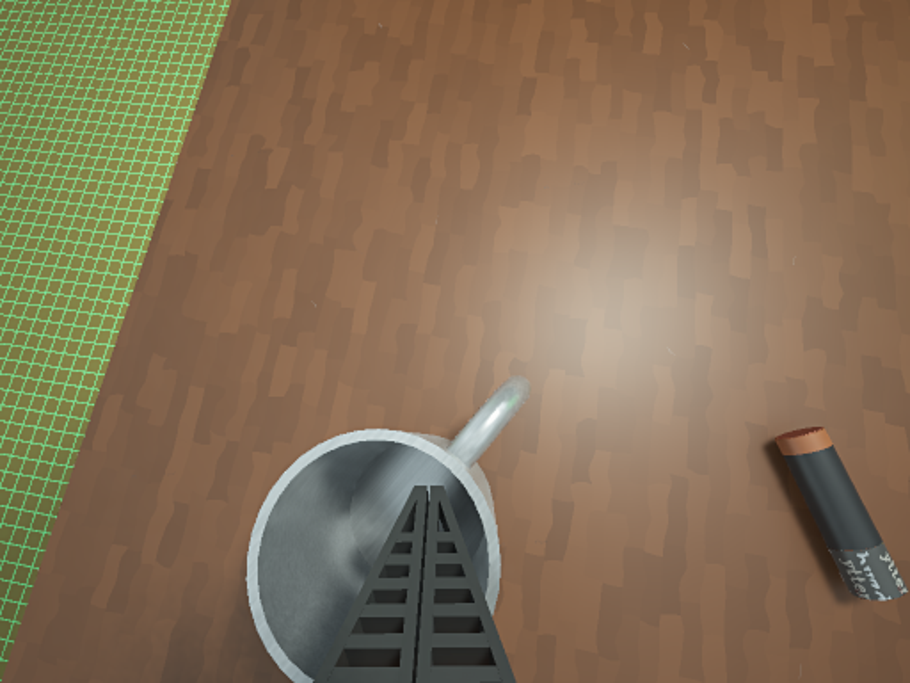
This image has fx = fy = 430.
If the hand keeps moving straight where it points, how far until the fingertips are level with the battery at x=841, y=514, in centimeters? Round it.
3 cm
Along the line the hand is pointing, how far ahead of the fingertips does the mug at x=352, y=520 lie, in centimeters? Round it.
4 cm
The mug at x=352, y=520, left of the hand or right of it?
left
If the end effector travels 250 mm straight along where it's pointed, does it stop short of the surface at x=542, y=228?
no
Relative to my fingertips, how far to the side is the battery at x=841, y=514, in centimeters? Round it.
right 16 cm
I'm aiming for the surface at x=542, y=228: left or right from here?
right
